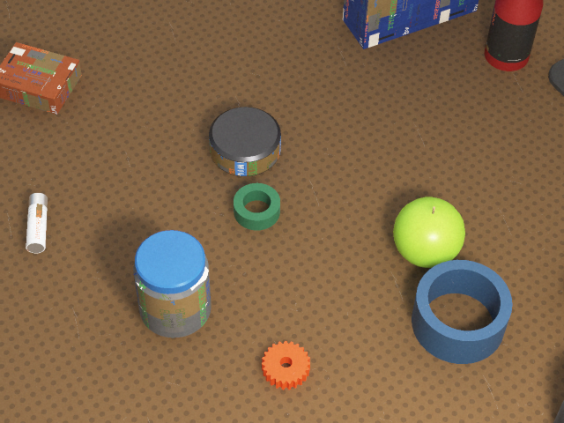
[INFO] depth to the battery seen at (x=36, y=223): 1.30 m
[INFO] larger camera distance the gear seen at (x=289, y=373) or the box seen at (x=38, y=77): the box
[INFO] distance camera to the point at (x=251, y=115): 1.38 m
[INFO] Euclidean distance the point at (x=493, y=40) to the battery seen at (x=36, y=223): 0.60 m
